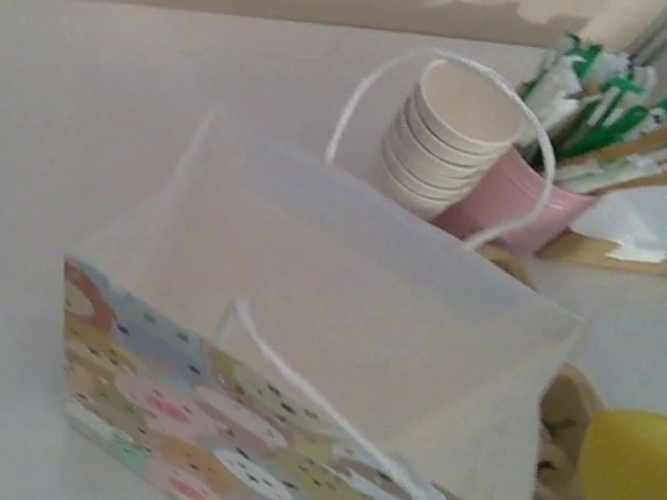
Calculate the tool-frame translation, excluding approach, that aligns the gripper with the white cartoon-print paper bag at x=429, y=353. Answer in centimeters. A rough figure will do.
right 9 and down 14

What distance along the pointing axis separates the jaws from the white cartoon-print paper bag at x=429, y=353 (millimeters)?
202

